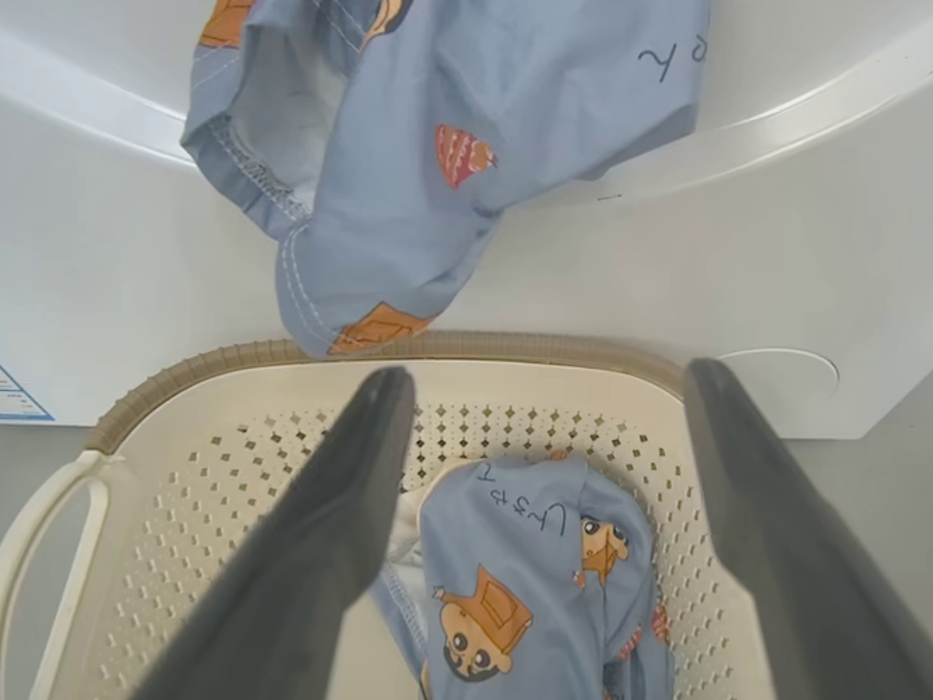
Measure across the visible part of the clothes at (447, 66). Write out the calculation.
Physical size ≈ 13.6 cm
Edge pixels: (192, 66), (703, 66)
Size in pixels = 703 − 192 = 511 px
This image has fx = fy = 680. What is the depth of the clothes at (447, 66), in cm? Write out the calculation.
Distance = focal length × physical size ÷ size in pixels = 680 × 13.6 ÷ 511 = 18.1 cm
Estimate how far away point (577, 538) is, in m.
0.354
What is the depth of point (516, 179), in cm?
18.8
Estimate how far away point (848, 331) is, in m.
0.341
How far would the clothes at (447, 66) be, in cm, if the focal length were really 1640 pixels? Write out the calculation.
Distance = focal length × physical size ÷ size in pixels = 1640 × 13.6 ÷ 511 = 43.6 cm
